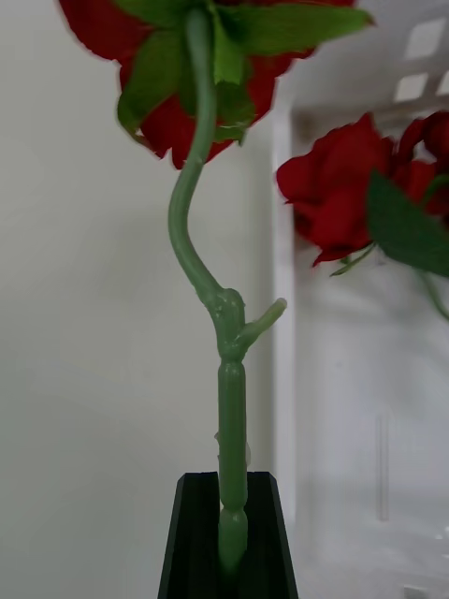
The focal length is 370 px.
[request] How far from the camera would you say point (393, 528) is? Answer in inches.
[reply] 10.0 in
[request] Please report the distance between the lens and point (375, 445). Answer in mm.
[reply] 258 mm
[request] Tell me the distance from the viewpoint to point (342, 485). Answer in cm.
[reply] 26.5 cm
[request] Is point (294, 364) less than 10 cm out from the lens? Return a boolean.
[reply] false
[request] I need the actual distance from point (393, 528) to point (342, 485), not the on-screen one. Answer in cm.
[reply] 4.2 cm
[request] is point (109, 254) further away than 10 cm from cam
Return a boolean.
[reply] true
